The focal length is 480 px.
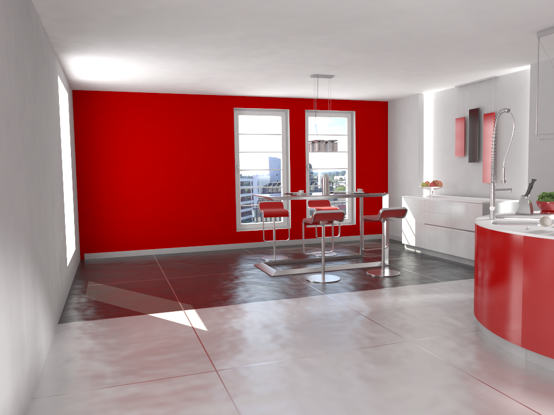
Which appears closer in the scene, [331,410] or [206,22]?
[331,410]

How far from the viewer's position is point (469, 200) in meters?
6.47

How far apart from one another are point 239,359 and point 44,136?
2375 millimetres

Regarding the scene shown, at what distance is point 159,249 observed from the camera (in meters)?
7.81

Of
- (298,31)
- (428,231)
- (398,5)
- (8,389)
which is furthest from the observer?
(428,231)

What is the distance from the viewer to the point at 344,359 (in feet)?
11.0

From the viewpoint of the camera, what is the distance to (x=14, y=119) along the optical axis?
2.67 meters

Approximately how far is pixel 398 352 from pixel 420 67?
13.0ft

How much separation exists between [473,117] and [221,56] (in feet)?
13.1

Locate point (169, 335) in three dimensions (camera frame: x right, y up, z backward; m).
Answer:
(-0.87, -1.04, -3.89)

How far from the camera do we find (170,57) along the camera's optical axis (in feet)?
17.5

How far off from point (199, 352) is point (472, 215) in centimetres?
436

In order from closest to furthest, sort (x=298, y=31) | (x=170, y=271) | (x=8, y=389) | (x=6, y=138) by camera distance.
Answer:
(x=8, y=389) → (x=6, y=138) → (x=298, y=31) → (x=170, y=271)

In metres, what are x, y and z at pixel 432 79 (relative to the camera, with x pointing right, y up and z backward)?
(2.23, 1.84, -6.87)

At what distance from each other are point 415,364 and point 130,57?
4.26m

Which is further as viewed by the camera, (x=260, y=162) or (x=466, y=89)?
(x=260, y=162)

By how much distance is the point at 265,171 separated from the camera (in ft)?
27.8

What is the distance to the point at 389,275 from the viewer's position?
5.93 m

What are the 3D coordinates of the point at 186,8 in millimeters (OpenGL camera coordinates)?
(-708, 1558, -3749)

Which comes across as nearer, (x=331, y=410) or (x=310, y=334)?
(x=331, y=410)

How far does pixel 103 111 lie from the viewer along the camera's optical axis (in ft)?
24.3

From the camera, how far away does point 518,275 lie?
10.7 feet

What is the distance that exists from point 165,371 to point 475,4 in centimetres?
358
